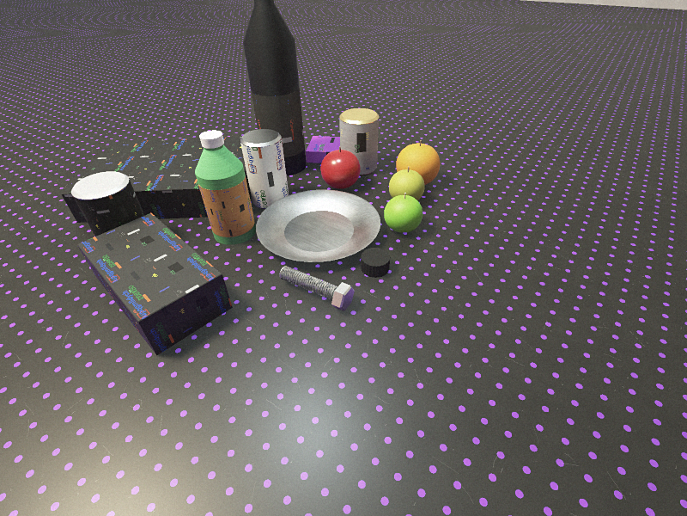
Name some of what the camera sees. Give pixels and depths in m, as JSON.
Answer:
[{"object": "box", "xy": [157, 280], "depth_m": 0.457}, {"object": "cap", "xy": [375, 262], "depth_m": 0.534}, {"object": "can", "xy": [361, 137], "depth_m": 0.711}, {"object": "bolt", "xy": [319, 287], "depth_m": 0.499}]

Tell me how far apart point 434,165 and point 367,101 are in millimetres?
508

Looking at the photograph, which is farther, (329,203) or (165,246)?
(329,203)

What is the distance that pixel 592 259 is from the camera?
563 mm

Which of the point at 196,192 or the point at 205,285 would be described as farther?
the point at 196,192

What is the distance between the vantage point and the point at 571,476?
0.342 meters

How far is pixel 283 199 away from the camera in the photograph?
2.189 feet

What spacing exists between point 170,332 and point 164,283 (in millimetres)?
58

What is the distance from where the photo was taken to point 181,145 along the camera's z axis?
2.481 ft

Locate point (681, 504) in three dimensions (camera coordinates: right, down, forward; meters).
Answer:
(0.285, 0.207, 0.324)

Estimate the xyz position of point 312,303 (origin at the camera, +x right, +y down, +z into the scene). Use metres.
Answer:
(-0.041, 0.059, 0.508)

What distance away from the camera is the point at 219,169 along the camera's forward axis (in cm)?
53.1

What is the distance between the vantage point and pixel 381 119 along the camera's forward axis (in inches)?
38.91

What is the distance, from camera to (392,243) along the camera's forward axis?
600 millimetres

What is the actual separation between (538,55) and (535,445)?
5.021ft

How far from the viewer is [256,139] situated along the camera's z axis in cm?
61.3

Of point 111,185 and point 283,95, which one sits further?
point 283,95

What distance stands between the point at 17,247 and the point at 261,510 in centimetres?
57.9
